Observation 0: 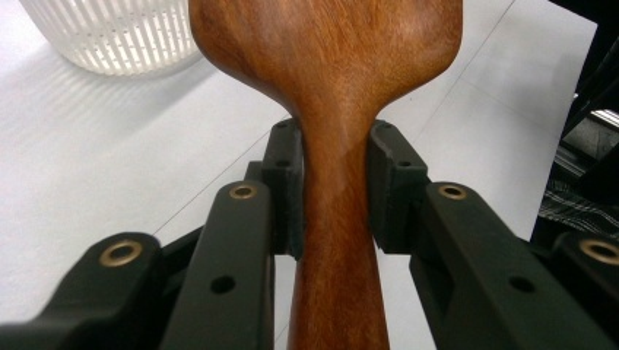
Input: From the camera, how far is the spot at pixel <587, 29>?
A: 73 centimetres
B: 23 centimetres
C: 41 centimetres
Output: C: 41 centimetres
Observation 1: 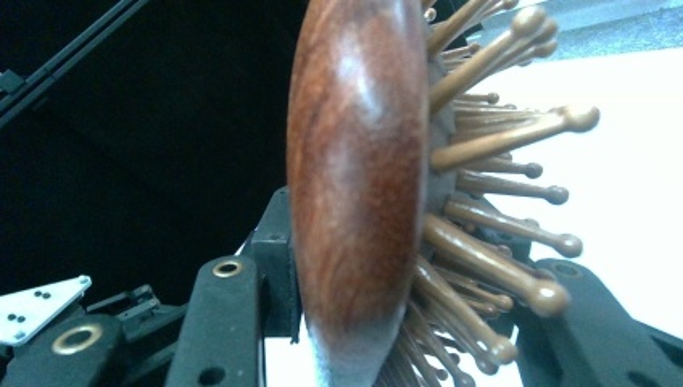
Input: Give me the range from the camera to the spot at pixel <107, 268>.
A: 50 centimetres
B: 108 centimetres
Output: B: 108 centimetres
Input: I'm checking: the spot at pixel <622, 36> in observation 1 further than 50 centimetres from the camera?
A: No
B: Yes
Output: B: Yes
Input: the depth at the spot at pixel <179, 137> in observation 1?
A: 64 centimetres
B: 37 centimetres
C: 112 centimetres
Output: C: 112 centimetres
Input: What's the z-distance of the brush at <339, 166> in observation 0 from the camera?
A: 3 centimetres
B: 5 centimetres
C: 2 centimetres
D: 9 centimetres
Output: D: 9 centimetres
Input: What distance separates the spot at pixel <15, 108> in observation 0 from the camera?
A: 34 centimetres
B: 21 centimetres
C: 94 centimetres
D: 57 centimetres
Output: B: 21 centimetres
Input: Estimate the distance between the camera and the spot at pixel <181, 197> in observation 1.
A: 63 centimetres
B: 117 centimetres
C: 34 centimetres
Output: B: 117 centimetres
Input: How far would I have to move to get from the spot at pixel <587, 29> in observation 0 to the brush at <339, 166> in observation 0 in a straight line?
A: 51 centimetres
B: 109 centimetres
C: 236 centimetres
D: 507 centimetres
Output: A: 51 centimetres
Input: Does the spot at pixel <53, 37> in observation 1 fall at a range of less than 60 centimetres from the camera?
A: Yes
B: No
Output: B: No
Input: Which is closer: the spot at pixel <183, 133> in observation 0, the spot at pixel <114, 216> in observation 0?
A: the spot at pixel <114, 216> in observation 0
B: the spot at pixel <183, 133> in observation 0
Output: A: the spot at pixel <114, 216> in observation 0
